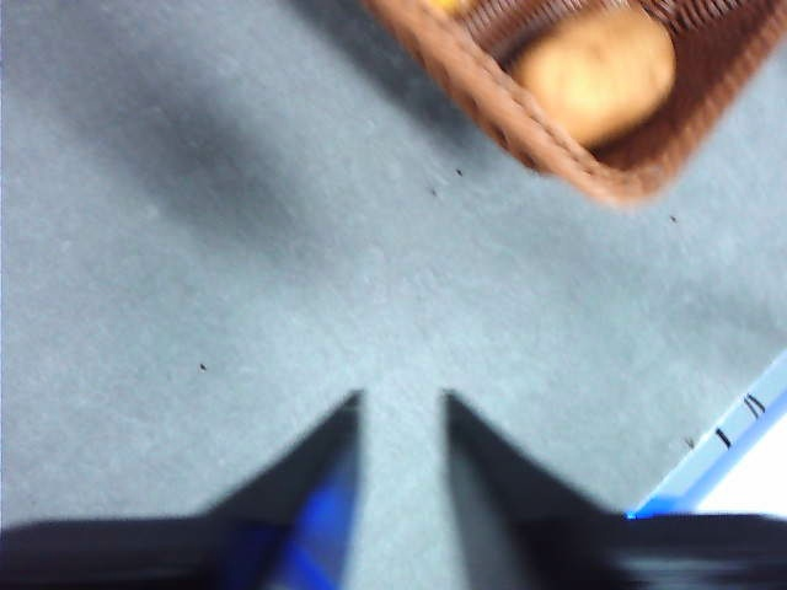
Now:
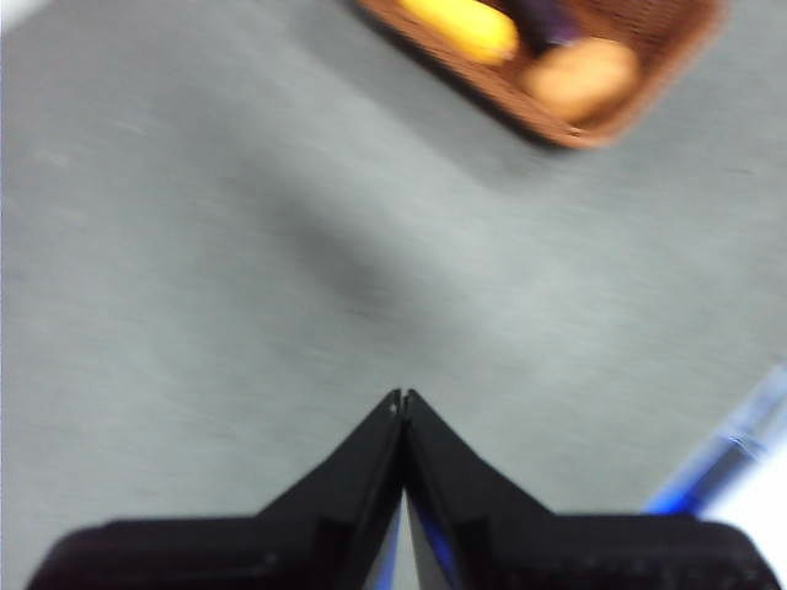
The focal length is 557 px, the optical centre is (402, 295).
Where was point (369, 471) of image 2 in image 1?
on the gripper
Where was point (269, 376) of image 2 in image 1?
[61, 450]
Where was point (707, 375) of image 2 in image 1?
[608, 457]
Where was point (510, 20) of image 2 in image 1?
out of view
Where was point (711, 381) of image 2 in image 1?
[611, 464]
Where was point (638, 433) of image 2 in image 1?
hidden
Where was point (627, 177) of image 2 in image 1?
[546, 209]
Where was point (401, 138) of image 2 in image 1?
[270, 115]
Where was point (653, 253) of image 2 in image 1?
[565, 307]
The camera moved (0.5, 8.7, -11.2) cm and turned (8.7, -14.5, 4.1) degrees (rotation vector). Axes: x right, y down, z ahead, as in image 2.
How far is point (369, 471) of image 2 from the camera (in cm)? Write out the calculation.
In image 1: it moves with the camera, so can't triangulate
Depth by eye ≈ 9.2 cm
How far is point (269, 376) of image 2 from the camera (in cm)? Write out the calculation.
In image 1: (61, 450)
Lens distortion: small
Corrected for the turn = (61, 450) rotated by (-8.7, 14.5, -4.1) degrees = (233, 541)
Parallax in y = 541 - 376 = 165 px
Pixels from centre = 541 - 295 = 246 px
Depth = (focal length · move down - pixels from centre · move ahead) / parallax = (557 · 8.7 - 246 · (-11.2)) / 165 = (4845.9 - (-2755.2)) / 165 = 7601.1 / 165 = 46.1 cm
